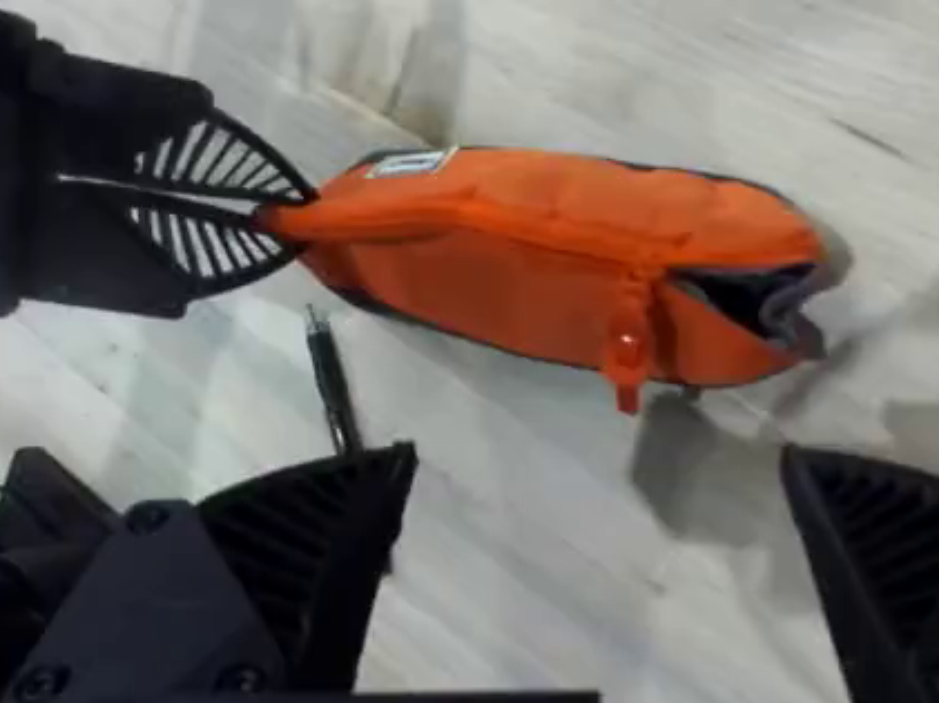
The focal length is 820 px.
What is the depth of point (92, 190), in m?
0.285
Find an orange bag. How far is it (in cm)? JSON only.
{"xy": [636, 271], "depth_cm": 27.1}
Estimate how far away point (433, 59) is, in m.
0.392
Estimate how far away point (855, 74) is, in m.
0.324
